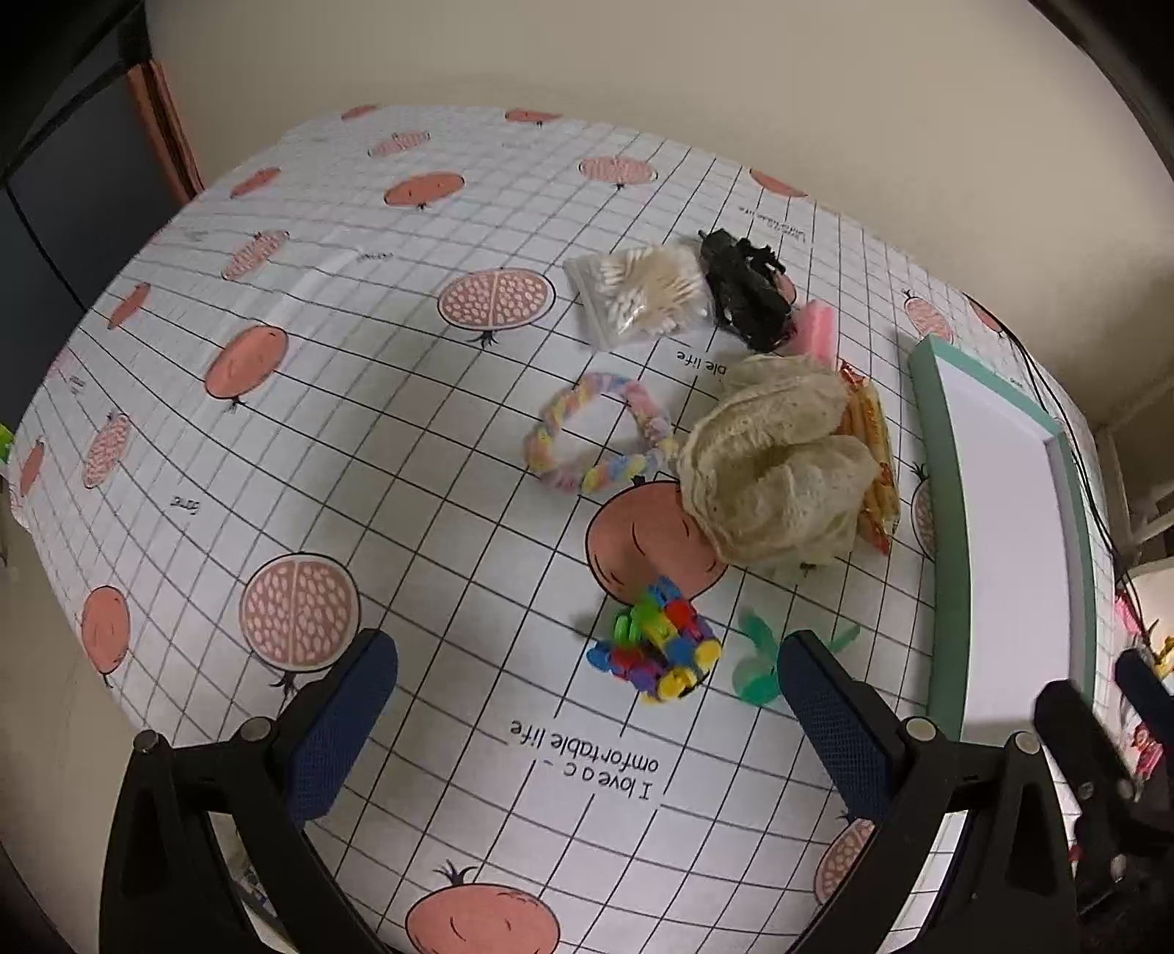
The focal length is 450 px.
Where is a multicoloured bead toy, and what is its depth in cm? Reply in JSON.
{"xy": [662, 647], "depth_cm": 15.8}
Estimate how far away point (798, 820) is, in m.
0.162
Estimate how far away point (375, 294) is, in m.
0.256
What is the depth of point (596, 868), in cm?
15.2
